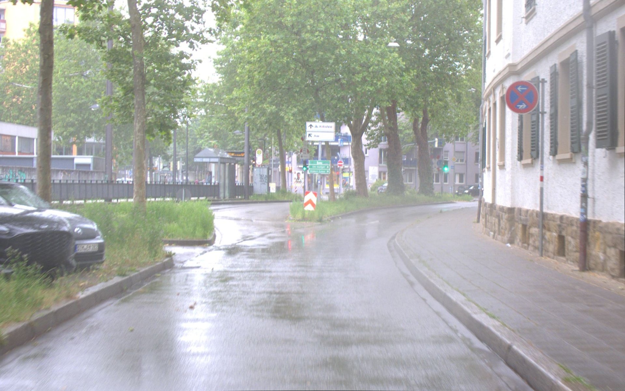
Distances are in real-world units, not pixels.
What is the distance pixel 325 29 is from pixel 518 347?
1820 inches

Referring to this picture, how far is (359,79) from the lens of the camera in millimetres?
56017

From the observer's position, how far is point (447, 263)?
678 inches

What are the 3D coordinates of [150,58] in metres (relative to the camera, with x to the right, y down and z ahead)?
(-4.35, -3.60, 30.36)

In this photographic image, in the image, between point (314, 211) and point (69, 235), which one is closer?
point (69, 235)

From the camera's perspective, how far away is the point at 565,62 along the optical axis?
18.9 m

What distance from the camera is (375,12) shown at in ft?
187

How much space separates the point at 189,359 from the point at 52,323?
256 cm

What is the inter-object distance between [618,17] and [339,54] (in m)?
39.6

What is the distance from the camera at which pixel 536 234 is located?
21643 millimetres

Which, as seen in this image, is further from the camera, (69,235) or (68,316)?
(69,235)

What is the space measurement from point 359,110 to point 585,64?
39451 mm

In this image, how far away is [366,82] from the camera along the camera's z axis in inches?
2208

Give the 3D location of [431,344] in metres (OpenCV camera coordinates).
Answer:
(1.06, 1.33, 9.81)

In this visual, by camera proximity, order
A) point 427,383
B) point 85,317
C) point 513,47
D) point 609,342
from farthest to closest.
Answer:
point 513,47 > point 85,317 > point 609,342 > point 427,383

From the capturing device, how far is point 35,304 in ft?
35.5

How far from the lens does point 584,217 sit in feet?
56.0

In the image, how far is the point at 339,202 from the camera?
54.5 meters

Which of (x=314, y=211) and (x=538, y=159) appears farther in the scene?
(x=314, y=211)

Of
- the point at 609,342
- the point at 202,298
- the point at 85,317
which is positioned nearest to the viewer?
the point at 609,342

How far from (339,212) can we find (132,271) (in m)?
33.6

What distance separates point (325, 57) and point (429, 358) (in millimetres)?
46067

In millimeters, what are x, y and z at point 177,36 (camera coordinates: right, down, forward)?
(-3667, -4248, 30688)
